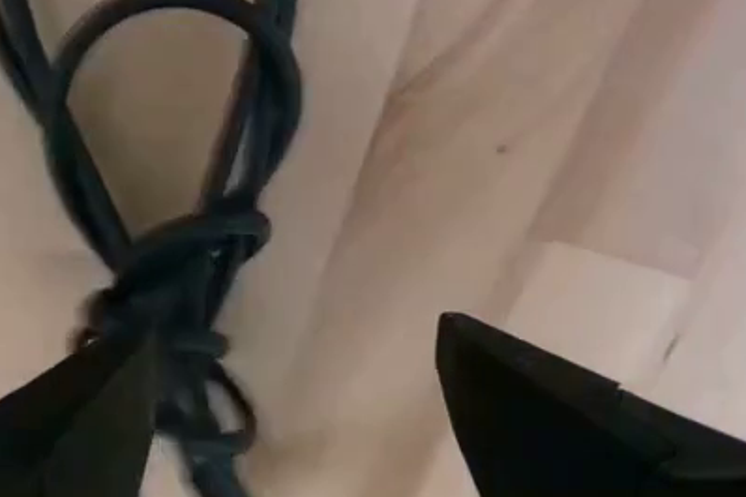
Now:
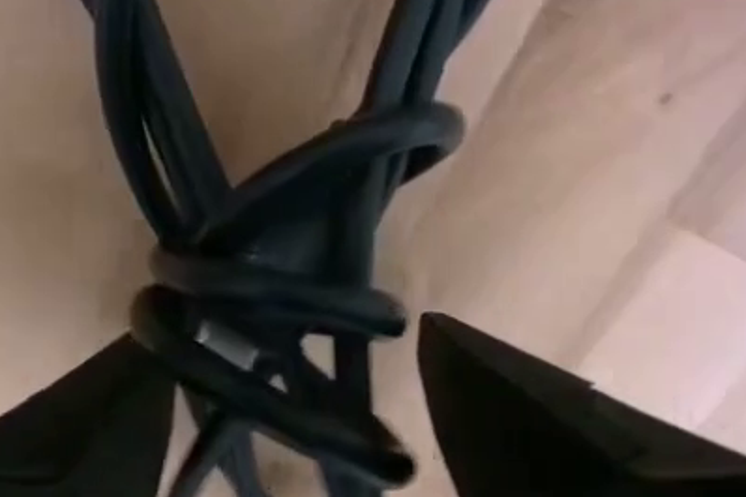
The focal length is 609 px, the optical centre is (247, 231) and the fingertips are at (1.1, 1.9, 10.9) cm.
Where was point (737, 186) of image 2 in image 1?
[588, 204]
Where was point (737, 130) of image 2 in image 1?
[573, 164]
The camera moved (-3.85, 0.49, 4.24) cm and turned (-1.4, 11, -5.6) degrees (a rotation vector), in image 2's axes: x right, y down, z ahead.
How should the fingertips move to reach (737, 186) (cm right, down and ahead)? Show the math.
Match in image 1: (588, 204)
Lens distortion: small
Corrected for the turn = (588, 204) rotated by (1.4, -11, 5.6) degrees = (450, 217)
Parallax in x = 450 - 737 = -287 px
Pixels from centre = 450 - 247 = 203 px
Depth = (focal length * move right - pixels from centre * move ahead) / parallax = (609 * (-3.85) - 203 * 4.24) / (-287) = (-2344.65 - 860.72) / (-287) = -3205.37 / (-287) = 11.2 cm
Right of the camera: about 9.2 cm
Down from the camera: about -0.8 cm
From the fingertips = (right, down, depth) - fingertips = (9.2, -0.8, 11.2) - (1.1, 1.9, 10.9) = (8.1, -2.7, 0.3) cm
Would the fingertips close on that exact spot? no
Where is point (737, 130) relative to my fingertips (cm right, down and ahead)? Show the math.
Match in image 1: (573, 164)
Lens distortion: small
Corrected for the turn = (573, 164) rotated by (1.4, -11, 5.6) degrees = (441, 179)
Parallax in x = 441 - 737 = -296 px
Pixels from centre = 441 - 247 = 194 px
Depth = (focal length * move right - pixels from centre * move ahead) / parallax = (609 * (-3.85) - 194 * 4.24) / (-296) = (-2344.65 - 822.56) / (-296) = -3167.21 / (-296) = 10.7 cm
Right of the camera = (x - centre x) * depth / focal length = (737 - 247) * 10.7 / 609 = 8.6 cm
Down from the camera = (y - centre y) * depth / focal length = (130 - 231) * 10.7 / 609 = -1.8 cm
From the fingertips = (right, down, depth) - fingertips = (8.6, -1.8, 10.7) - (1.1, 1.9, 10.9) = (7.5, -3.7, -0.2) cm
Would the fingertips close on that exact spot? no
